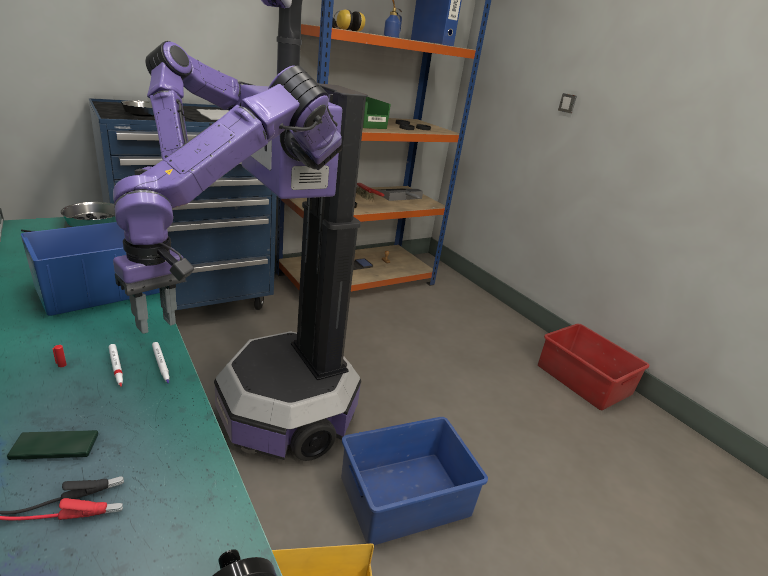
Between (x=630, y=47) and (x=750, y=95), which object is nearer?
(x=750, y=95)

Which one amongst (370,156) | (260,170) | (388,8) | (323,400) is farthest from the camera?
(370,156)

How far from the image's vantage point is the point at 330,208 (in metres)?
1.462

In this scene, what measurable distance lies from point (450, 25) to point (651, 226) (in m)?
1.389

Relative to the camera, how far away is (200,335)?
228.0 cm

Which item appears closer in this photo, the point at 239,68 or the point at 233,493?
the point at 233,493

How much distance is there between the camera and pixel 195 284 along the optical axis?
2210mm

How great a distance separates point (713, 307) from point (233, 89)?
2.033 metres

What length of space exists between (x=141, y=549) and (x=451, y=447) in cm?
126.1

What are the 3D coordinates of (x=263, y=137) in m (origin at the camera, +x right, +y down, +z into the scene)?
(-0.202, -0.253, 0.802)

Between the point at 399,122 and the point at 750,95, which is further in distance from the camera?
the point at 399,122

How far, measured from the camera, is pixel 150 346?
0.910 m

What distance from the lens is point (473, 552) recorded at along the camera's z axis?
1.469 meters

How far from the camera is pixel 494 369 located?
7.699 feet

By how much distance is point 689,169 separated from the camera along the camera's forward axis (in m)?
2.003

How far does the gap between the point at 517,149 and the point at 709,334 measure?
137.0 cm

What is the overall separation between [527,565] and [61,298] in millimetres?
1447

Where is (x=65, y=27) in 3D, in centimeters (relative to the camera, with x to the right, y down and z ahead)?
(-128.2, -104.9, 192.4)

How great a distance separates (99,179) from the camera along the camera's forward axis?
2229 millimetres

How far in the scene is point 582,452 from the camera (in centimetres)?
191.6

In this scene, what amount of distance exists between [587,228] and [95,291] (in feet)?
7.258

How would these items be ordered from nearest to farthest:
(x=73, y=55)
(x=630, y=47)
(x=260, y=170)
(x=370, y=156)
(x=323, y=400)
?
(x=260, y=170)
(x=323, y=400)
(x=73, y=55)
(x=630, y=47)
(x=370, y=156)

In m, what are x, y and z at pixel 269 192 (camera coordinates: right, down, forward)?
(-0.527, -0.439, 2.198)
